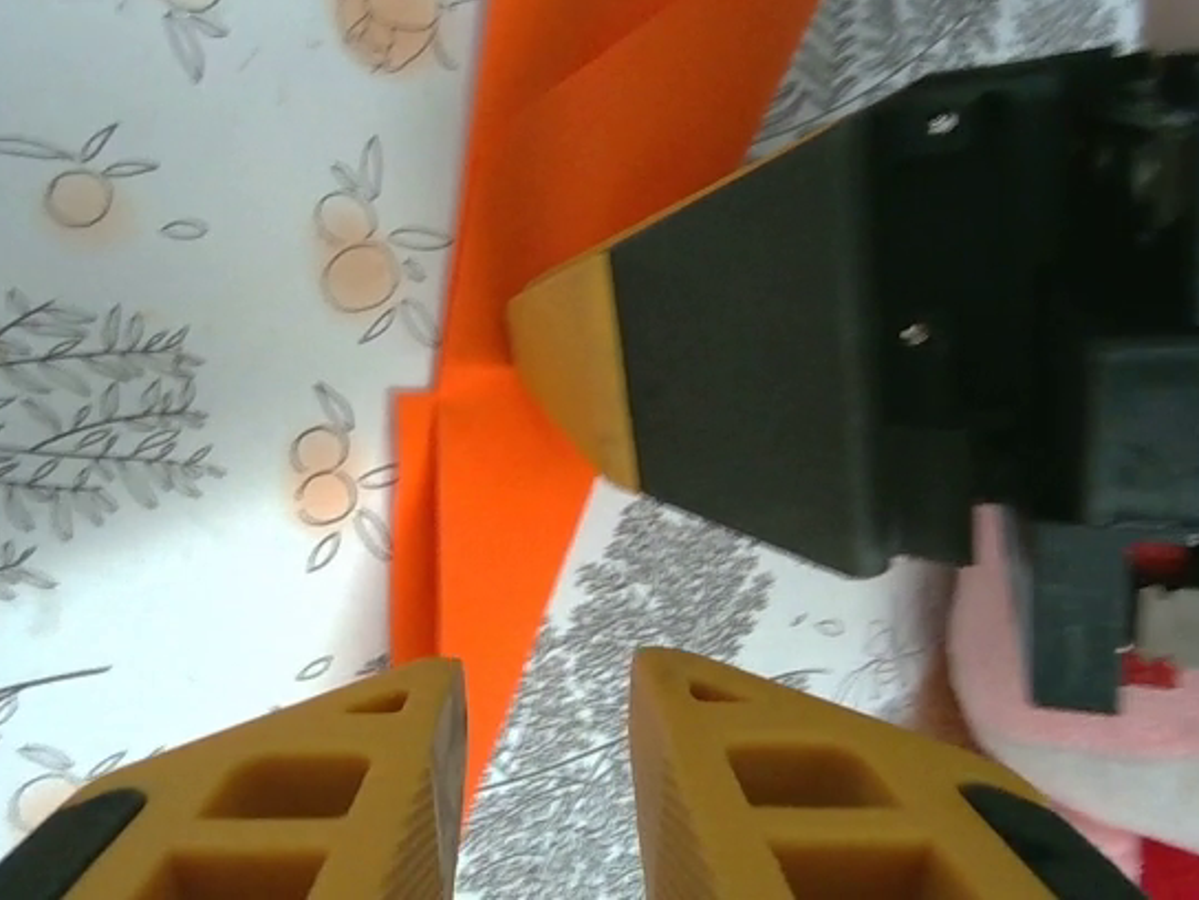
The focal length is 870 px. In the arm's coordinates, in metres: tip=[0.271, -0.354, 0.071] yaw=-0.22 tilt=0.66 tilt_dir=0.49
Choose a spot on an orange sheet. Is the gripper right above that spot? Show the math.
Orange sheet: at (644, 34)
Spot straight below the gripper: (361, 570)
Error right in the picture ≈ 0.055 m
Error up in the picture ≈ 0.095 m
Picture right, in the arm's axes = (cos(yaw), sin(yaw)) = (cos(-0.22), sin(-0.22)) = (0.976, -0.218)
Picture up, in the arm's axes = (-sin(yaw), cos(yaw)) = (0.218, 0.976)
Move = error right × picture right + error up × picture up = 0.055 × (0.976, -0.218) + 0.095 × (0.218, 0.976) = (0.074, 0.081) m
Target = tip + move = (0.271, -0.354) + (0.074, 0.081) = (0.345, -0.273) m
Distance to move = √(0.074² + 0.081²) = 0.110 m
Lined up (within 0.02 m)? 0.110 ≥ 0.02, so no
